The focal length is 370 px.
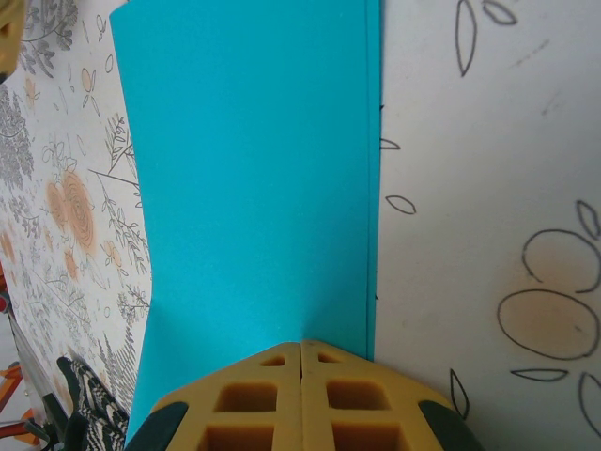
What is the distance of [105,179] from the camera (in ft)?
0.502

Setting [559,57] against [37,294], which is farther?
[37,294]

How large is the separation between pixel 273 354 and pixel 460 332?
0.132ft

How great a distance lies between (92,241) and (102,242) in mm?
15

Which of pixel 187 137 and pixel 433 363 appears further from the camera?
pixel 187 137

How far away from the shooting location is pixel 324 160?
72 millimetres

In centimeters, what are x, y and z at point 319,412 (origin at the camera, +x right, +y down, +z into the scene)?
(0.3, 3.1, 6.1)

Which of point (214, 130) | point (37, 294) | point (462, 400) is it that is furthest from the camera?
point (37, 294)

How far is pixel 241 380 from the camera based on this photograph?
0.072m

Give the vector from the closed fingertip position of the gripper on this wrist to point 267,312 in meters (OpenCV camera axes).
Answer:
(-0.010, -0.011, 0.004)

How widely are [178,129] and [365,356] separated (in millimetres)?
78

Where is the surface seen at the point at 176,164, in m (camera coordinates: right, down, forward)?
(-0.037, -0.018, 0.110)

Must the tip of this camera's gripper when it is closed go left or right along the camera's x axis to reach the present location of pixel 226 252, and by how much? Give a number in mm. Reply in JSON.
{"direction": "left", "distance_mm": 21}

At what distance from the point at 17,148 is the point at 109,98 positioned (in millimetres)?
164

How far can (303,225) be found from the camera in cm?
8.1

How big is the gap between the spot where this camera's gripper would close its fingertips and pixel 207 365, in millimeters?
50

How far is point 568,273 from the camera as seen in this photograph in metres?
0.050

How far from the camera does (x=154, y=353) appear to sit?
5.99 inches

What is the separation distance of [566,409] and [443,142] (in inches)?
1.72

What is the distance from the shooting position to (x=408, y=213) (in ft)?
0.209

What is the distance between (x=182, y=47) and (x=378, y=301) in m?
0.078

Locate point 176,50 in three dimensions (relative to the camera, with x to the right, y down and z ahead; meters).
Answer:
(-0.033, -0.045, 0.096)

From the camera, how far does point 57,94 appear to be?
166 mm

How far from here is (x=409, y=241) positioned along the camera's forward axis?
65 millimetres

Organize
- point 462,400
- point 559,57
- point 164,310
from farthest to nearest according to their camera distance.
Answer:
point 164,310, point 462,400, point 559,57

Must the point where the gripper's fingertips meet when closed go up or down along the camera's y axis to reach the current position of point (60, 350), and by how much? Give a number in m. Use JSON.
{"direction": "down", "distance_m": 0.078}
